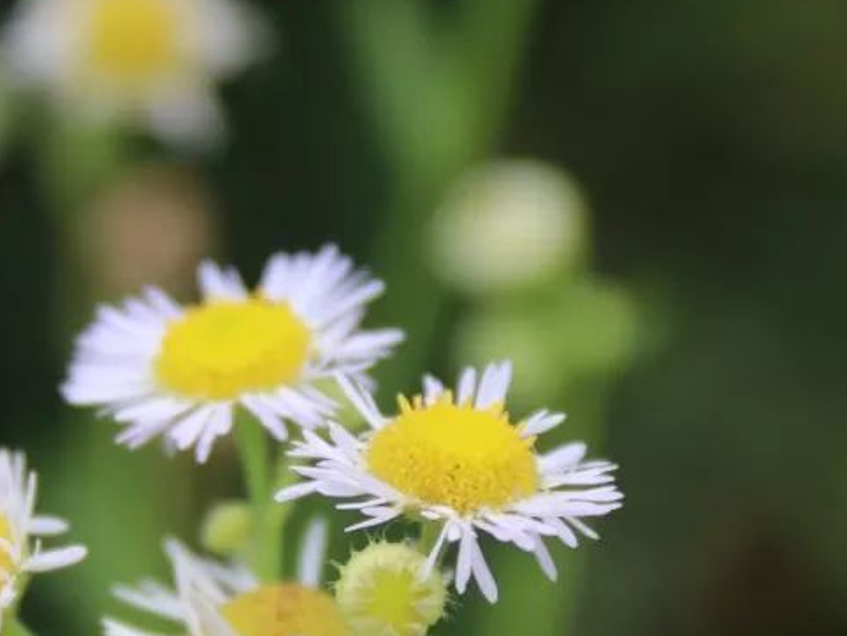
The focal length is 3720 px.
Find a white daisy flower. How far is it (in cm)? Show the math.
Location: (459, 473)
Edge pixels: (301, 443), (619, 499)
Size in the image = √((619 - 301)² + (499 - 443)²) = 323 px
Actual size ≈ 1.5 cm
Distance from the camera = focal length × actual size / size in the image = 3720 × 1.5 / 323 = 17.3 cm
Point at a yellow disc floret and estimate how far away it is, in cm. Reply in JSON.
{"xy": [454, 457], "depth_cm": 16.9}
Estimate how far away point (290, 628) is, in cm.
17.7
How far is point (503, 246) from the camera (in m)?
0.258
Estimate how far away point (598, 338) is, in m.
0.253
